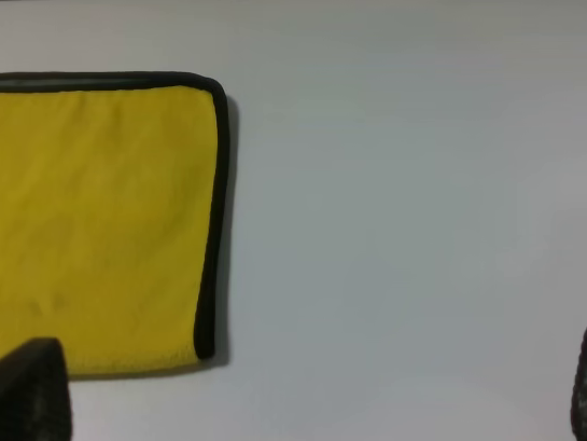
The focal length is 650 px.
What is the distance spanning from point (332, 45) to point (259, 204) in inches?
7.97

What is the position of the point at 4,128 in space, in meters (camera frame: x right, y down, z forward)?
(-0.238, -0.076, 0.547)

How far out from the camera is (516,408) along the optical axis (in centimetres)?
38.5

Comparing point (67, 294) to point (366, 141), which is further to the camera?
point (366, 141)

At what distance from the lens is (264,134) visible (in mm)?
539

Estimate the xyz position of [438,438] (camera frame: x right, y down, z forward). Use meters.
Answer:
(0.082, 0.123, 0.375)

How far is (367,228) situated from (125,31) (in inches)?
12.89

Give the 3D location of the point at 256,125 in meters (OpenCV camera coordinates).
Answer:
(-0.031, -0.079, 0.546)

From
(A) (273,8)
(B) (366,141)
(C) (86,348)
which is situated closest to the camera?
(C) (86,348)

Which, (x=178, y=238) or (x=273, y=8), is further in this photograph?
(x=273, y=8)

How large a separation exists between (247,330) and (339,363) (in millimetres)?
63

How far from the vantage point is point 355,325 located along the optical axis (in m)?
0.423

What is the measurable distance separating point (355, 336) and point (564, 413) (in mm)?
128

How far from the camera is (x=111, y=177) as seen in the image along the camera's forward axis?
0.509 metres

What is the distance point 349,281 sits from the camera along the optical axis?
0.444m

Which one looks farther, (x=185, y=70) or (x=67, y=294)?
(x=185, y=70)

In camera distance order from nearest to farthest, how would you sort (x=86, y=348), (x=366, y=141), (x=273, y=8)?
(x=86, y=348)
(x=366, y=141)
(x=273, y=8)

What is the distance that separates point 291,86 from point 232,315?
0.234 metres

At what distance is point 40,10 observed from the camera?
660mm

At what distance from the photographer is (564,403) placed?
0.385 m

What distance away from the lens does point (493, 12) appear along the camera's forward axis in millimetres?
635

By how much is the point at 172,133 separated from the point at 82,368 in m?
0.211

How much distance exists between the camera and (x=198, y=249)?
0.460m
